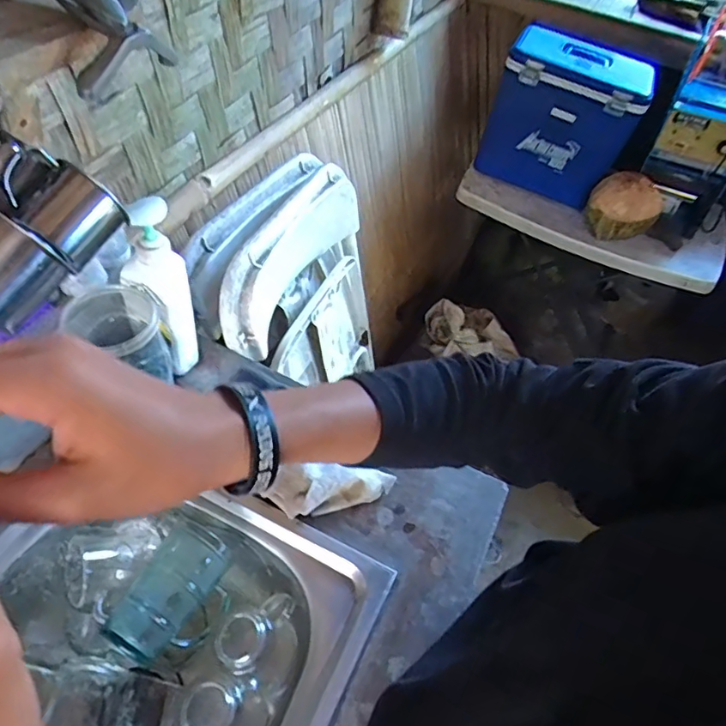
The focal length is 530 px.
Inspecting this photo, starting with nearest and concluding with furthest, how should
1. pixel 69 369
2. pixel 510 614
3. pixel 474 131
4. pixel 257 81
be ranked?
pixel 69 369
pixel 510 614
pixel 257 81
pixel 474 131

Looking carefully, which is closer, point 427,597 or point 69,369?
point 69,369

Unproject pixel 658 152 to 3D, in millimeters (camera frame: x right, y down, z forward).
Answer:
(769, -548, 1385)

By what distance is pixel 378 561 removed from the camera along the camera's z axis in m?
0.579

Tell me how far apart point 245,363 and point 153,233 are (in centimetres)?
21.5

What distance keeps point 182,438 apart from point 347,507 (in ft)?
1.353

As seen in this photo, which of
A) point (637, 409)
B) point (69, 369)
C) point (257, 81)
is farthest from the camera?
point (257, 81)

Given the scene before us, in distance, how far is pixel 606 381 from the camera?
1.013 ft

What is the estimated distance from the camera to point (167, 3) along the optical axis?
694 mm

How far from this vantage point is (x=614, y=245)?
4.649ft

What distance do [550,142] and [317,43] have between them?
28.85 inches

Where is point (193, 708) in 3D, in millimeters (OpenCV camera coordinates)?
(-167, 340, 524)

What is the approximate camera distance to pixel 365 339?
1.245 m

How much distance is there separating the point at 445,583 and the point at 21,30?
0.614 metres

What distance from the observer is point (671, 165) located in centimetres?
139.0

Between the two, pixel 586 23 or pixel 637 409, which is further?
pixel 586 23

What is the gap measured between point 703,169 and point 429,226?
75.5 cm

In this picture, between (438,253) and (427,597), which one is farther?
(438,253)

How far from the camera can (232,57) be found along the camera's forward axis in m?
0.829

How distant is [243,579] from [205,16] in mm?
767

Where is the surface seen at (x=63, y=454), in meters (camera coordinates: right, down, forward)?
(-0.119, 0.036, 0.211)

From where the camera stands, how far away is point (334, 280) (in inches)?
39.89

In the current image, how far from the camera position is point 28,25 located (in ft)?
1.269
